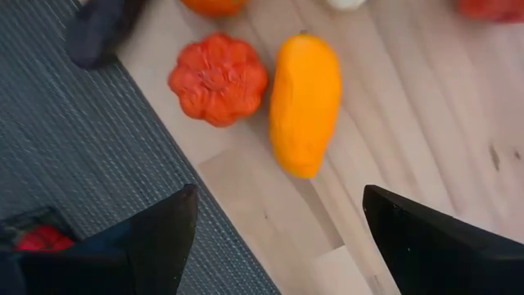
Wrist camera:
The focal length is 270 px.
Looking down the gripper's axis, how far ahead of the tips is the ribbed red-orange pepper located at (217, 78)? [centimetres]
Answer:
About 10.9 cm.
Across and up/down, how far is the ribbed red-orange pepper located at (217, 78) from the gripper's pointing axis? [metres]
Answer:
Left: 0.043 m, then up: 0.036 m.
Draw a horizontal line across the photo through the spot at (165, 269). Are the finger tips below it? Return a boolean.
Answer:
False.
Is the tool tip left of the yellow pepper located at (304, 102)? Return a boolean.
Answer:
True
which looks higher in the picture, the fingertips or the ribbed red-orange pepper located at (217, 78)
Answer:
The ribbed red-orange pepper located at (217, 78).
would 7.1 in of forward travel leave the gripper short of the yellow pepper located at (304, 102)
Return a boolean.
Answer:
False
